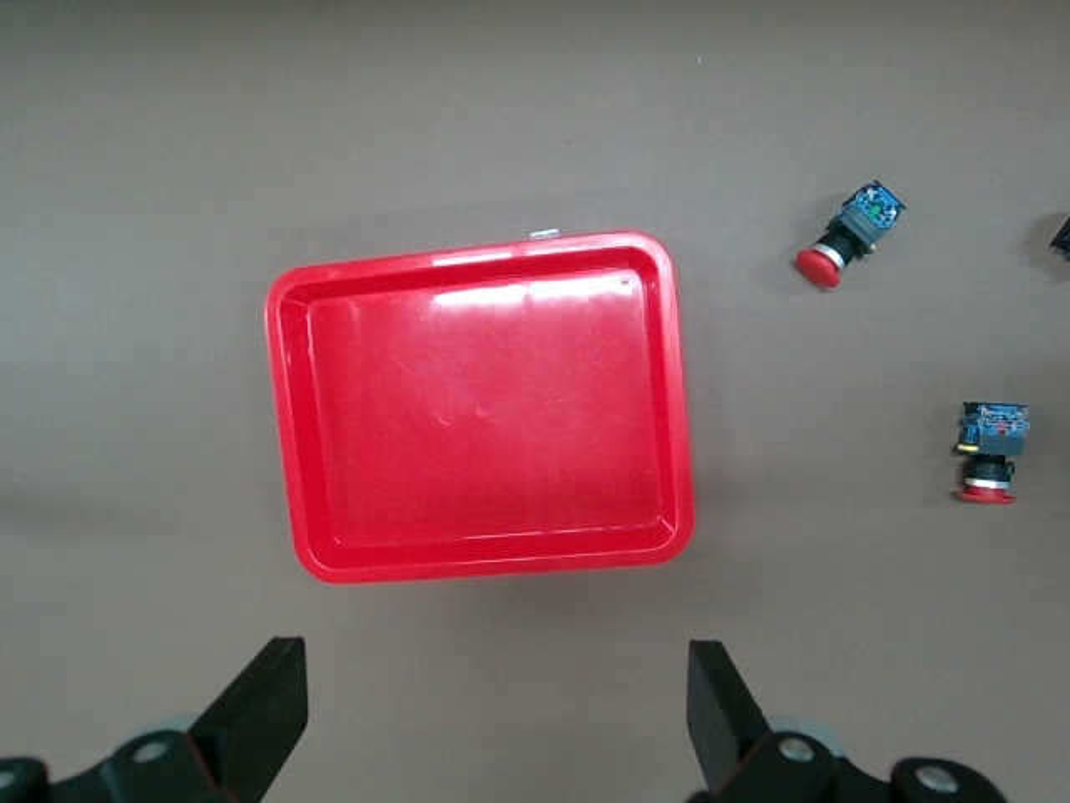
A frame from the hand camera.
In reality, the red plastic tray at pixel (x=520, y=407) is 32.8 centimeters wide.
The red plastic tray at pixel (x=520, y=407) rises 3.5 centimeters from the table.
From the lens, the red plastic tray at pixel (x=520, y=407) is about 54.4 centimeters away.
